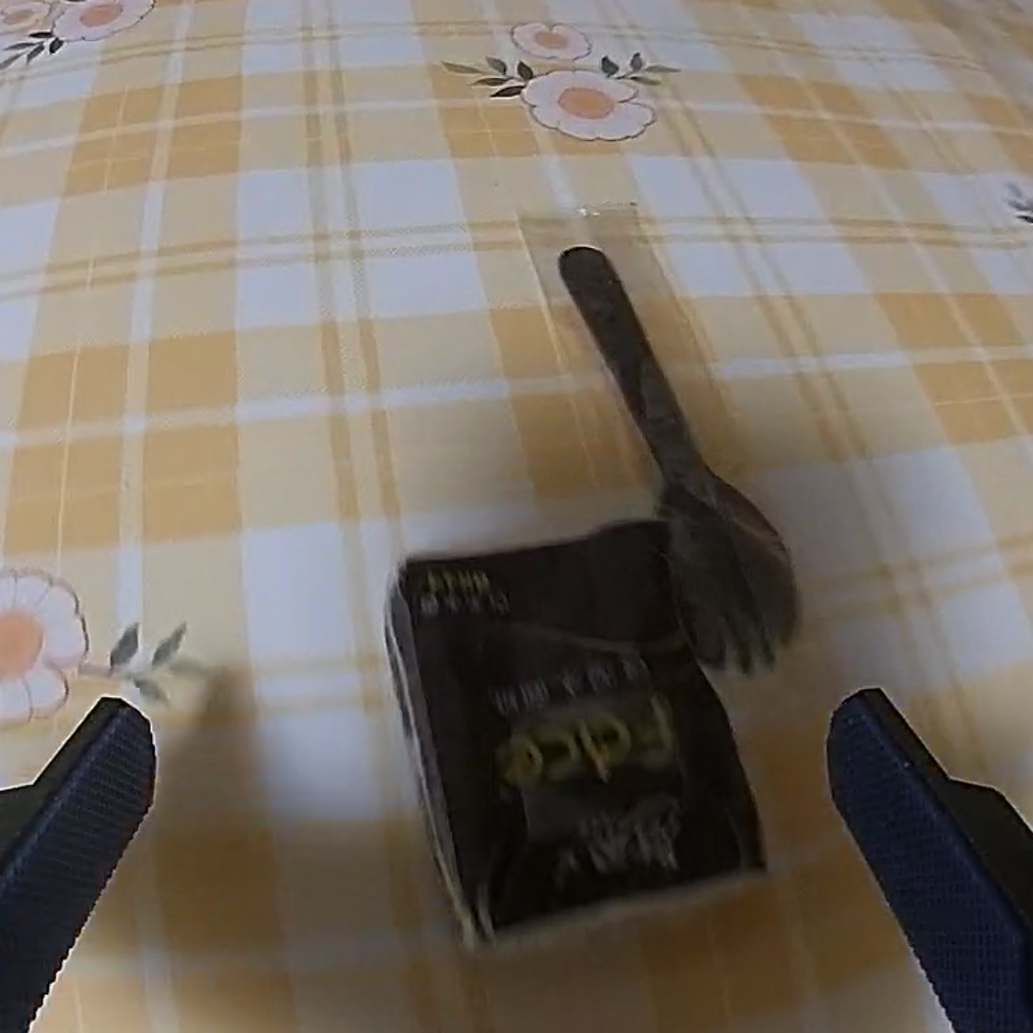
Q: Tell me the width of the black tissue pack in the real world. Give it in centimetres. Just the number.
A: 4.6
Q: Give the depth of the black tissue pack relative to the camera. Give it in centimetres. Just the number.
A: 11.9
